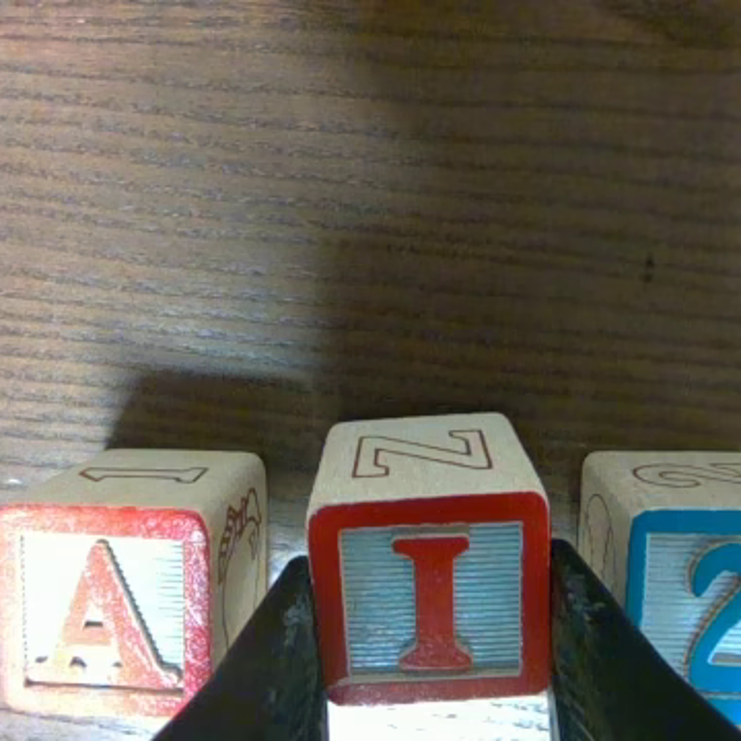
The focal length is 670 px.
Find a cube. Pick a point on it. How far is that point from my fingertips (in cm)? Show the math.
Where the fingertips would meet: at (411, 612), depth ≈ 9.5 cm
Cube: at (427, 521), depth ≈ 8.3 cm
Forward = object depth - fingertip depth = 8.3 - 9.5 = -1.2 cm
Right of the fingertips ≈ 0.2 cm
Down from the fingertips ≈ -1.6 cm
Straight-line distance = √(forward² + right² + down²) = √((-1.2)² + 0.2² + (-1.6)²) = 2.0 cm
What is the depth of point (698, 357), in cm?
11.3
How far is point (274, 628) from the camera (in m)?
0.073
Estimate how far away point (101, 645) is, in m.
0.090
